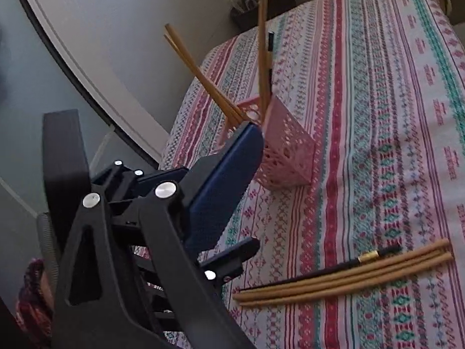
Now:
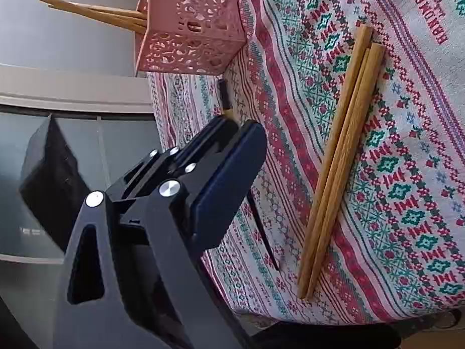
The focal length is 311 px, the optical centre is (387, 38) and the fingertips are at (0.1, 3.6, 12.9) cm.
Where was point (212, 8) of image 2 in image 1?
[295, 145]
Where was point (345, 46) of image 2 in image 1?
[401, 224]
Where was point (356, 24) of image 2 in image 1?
[415, 215]
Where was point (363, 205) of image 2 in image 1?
[368, 321]
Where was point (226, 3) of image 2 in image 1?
[302, 145]
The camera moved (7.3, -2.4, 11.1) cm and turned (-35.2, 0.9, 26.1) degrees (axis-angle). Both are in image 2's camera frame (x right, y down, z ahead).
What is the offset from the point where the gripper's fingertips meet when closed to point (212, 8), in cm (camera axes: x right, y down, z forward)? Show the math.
Match in image 1: (295, 145)
Lens distortion: too large to triangulate
Depth by eye ≈ 26.0 cm
Right of the camera ≈ -16.6 cm
Down from the camera ≈ -2.8 cm
From the fingertips = (right, down, depth) − fingertips = (-16.6, -2.8, 26.0) − (0.1, 3.6, 12.9) = (-16.7, -6.4, 13.1) cm
Between the fingers? no
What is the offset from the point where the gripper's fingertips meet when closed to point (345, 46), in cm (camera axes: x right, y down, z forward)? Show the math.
Match in image 1: (401, 224)
Lens distortion: too large to triangulate
Depth by eye ≈ 19.8 cm
Right of the camera = (x − centre x) × depth / focal length = (345 − 387) × 19.8 / 311 = -2.7 cm
Down from the camera = (y − centre y) × depth / focal length = (46 − 38) × 19.8 / 311 = 0.5 cm
From the fingertips = (right, down, depth) − fingertips = (-2.7, 0.5, 19.8) − (0.1, 3.6, 12.9) = (-2.8, -3.1, 6.9) cm
Between the fingers? no
